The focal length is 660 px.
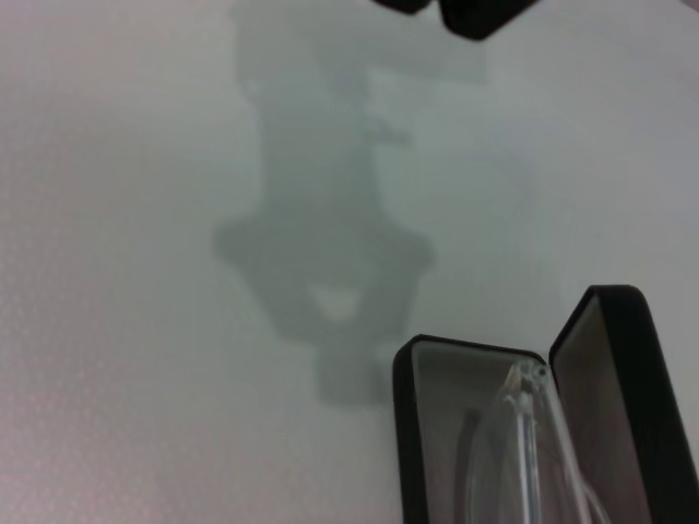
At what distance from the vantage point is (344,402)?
236 millimetres

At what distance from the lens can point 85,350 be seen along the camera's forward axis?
0.205 meters

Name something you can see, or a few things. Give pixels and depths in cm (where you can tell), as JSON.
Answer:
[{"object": "clear glasses", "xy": [524, 438]}, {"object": "case", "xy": [411, 438], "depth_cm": 23.2}]

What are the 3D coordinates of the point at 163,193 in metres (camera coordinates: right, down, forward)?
(-0.071, -0.026, 0.245)

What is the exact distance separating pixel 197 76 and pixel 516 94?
0.605ft

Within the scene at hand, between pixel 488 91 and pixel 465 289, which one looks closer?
pixel 465 289

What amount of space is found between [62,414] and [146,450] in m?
0.026

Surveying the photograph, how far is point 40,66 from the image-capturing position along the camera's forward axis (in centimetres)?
25.2

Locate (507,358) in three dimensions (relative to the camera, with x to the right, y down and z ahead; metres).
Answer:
(0.059, 0.037, 0.261)

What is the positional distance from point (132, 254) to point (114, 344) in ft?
0.110

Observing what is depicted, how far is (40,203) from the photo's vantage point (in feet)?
0.732

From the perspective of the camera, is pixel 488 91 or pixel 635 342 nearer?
pixel 635 342

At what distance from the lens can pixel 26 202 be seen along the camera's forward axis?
0.725 feet

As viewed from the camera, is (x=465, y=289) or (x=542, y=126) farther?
(x=542, y=126)

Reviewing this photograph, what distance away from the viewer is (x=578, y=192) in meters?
0.357

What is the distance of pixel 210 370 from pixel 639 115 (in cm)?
33.2

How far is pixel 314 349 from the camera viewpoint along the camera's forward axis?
0.240 meters

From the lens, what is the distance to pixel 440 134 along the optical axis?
1.088ft
